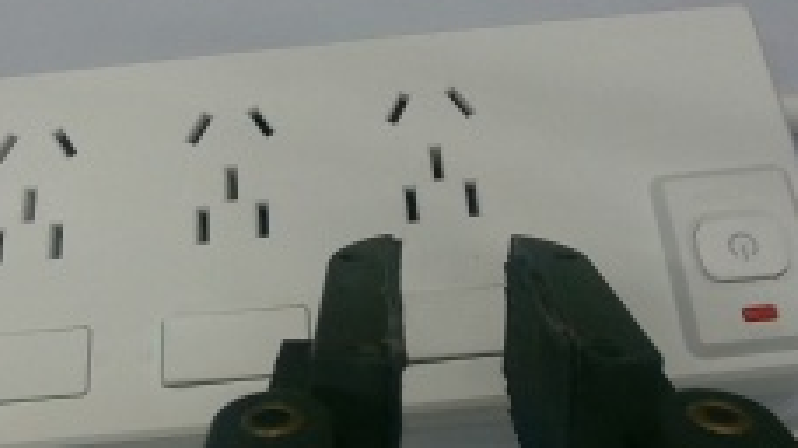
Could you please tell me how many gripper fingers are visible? Two
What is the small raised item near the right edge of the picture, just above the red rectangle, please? A power button
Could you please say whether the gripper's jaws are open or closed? Open
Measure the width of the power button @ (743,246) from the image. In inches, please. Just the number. 0.7
